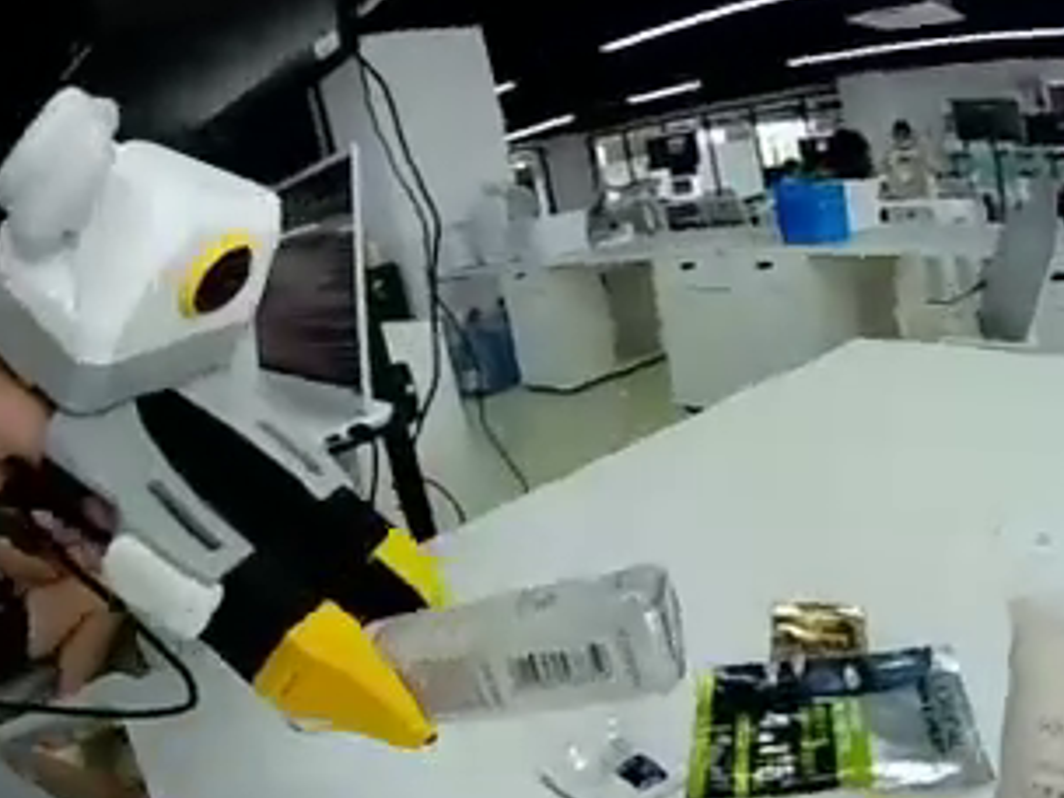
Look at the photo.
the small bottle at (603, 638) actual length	0.074 m
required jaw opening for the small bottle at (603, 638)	0.030 m
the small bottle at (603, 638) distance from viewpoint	0.176 m
